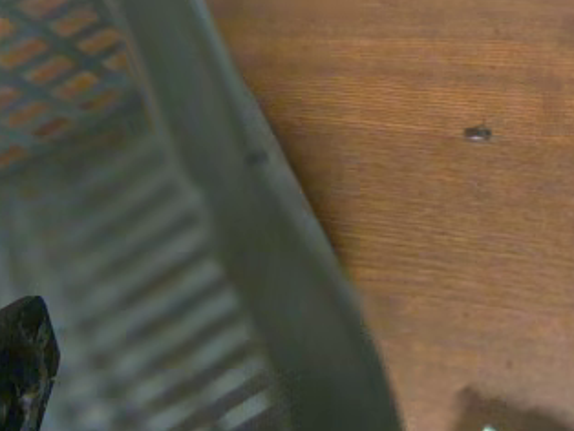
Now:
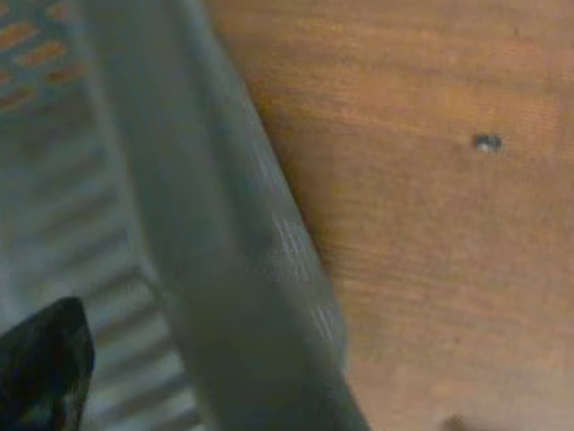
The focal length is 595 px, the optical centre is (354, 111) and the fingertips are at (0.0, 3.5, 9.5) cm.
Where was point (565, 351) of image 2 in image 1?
[565, 318]
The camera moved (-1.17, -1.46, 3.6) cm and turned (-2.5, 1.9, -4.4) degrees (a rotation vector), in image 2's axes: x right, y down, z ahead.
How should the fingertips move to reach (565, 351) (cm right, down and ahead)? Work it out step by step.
Same point in image 1: (565, 318)
Lens distortion: small
Corrected for the turn = (565, 318) rotated by (2.5, -1.9, 4.4) degrees = (525, 302)
Shift in y = 302 - 351 = -49 px
Pixels from centre = 302 - 111 = 191 px
Depth = (focal length * move down - pixels from centre * move ahead) / shift = (595 * (-1.46) - 191 * 3.6) / (-49) = (-868.7 - 687.6) / (-49) = -1556.3 / (-49) = 31.8 cm
Right of the camera: about 11.4 cm
Down from the camera: about 13.0 cm
From the fingertips = (right, down, depth) - fingertips = (11.4, 13.0, 31.8) - (0.0, 3.5, 9.5) = (11.4, 9.5, 22.3) cm
Between the fingers? no
